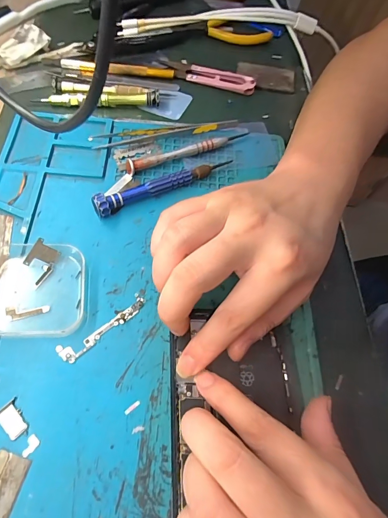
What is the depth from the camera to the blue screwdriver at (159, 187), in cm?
27.1
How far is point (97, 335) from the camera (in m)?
0.219
